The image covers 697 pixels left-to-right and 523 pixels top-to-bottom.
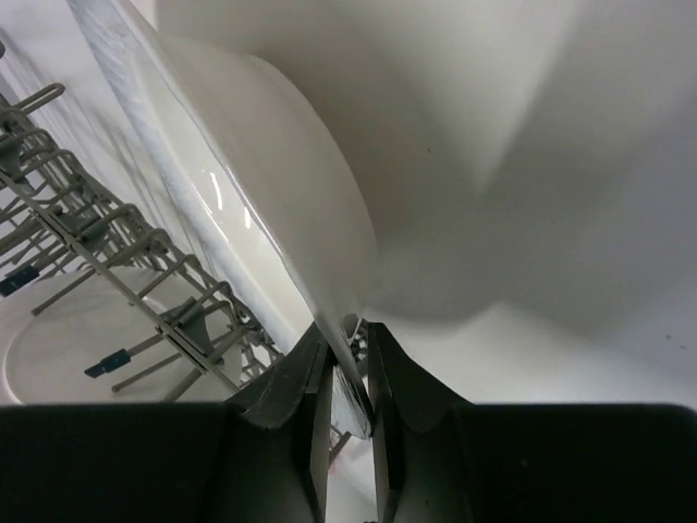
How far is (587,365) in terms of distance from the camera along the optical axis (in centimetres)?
14.1

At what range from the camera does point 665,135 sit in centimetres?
8.3

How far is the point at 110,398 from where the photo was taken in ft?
0.82

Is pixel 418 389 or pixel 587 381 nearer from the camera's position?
pixel 418 389

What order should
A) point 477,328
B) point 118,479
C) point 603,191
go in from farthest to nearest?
1. point 477,328
2. point 603,191
3. point 118,479

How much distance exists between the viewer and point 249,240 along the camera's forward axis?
0.626 feet

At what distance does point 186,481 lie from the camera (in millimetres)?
30

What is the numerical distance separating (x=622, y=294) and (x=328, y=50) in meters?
0.11

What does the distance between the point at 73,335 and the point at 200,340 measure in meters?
0.09

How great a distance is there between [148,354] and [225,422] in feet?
0.87

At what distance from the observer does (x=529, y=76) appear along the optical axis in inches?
3.64

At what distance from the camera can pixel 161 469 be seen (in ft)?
0.10

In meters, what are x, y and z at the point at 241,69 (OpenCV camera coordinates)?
(-0.030, -0.051, 0.110)

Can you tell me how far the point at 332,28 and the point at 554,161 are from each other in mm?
70

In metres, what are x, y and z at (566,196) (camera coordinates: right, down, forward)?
(0.052, -0.017, 0.106)

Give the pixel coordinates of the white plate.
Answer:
[289,185]

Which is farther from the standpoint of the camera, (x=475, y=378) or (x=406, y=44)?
(x=475, y=378)

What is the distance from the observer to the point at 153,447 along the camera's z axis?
32 mm
